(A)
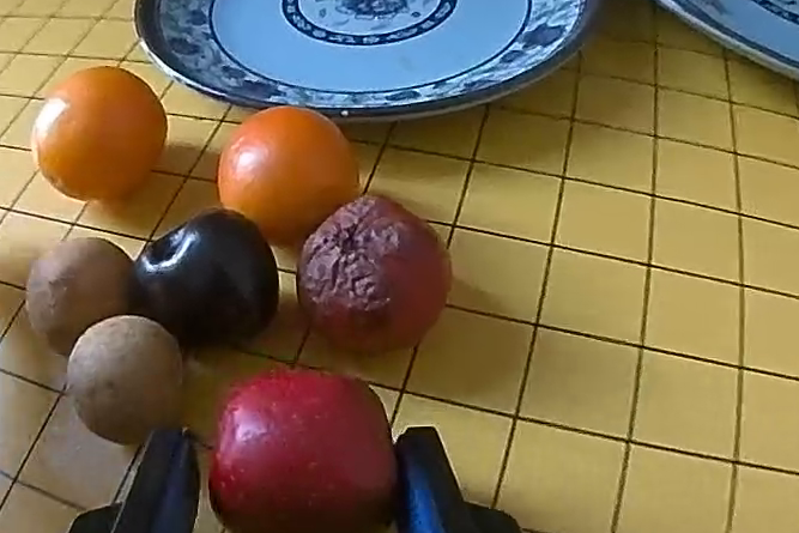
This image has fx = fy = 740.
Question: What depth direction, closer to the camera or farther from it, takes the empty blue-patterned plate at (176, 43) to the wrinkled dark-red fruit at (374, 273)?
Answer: closer

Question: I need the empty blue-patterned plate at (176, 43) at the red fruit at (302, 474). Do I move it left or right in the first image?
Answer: right

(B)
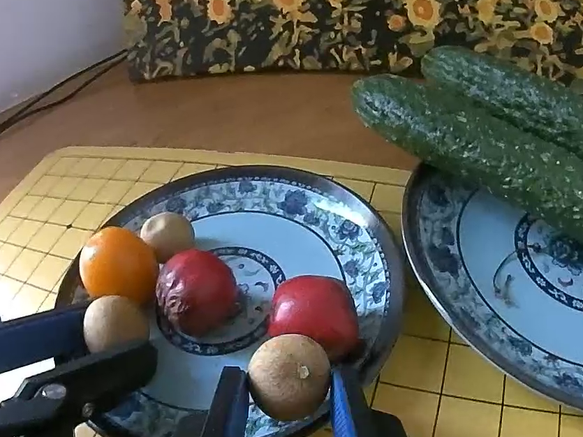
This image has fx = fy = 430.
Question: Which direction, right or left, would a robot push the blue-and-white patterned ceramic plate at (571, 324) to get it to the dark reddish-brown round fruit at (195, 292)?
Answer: left

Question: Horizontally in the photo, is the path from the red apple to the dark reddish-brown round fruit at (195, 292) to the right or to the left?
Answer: left

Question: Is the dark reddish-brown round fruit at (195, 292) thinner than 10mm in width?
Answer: no

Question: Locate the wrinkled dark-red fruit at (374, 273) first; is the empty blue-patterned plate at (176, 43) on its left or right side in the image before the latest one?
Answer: left

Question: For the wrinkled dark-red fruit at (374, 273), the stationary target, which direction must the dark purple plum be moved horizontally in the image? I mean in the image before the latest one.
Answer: right

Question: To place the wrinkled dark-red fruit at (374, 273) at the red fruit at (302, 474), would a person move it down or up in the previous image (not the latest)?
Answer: down

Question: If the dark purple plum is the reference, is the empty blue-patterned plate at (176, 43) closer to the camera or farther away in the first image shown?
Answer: farther

